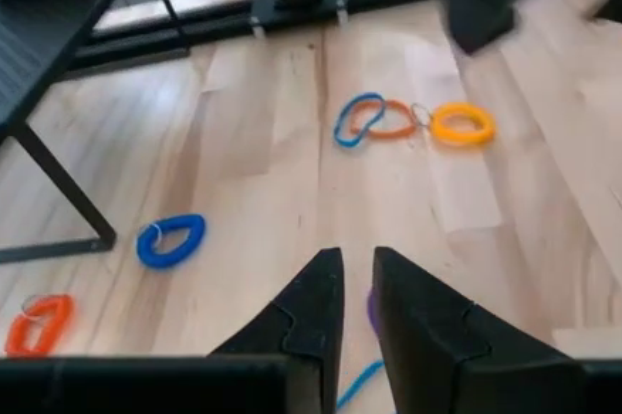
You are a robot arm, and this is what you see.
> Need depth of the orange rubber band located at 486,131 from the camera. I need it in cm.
The picture puts the orange rubber band located at 486,131 at a depth of 37.4 centimeters.
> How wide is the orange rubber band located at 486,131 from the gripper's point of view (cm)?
In reality, the orange rubber band located at 486,131 is 5.2 centimeters wide.
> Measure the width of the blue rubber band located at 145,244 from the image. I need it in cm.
The width of the blue rubber band located at 145,244 is 5.3 centimeters.
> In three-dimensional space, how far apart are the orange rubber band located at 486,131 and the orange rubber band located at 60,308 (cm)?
The orange rubber band located at 486,131 and the orange rubber band located at 60,308 sit about 35.9 centimeters from each other.
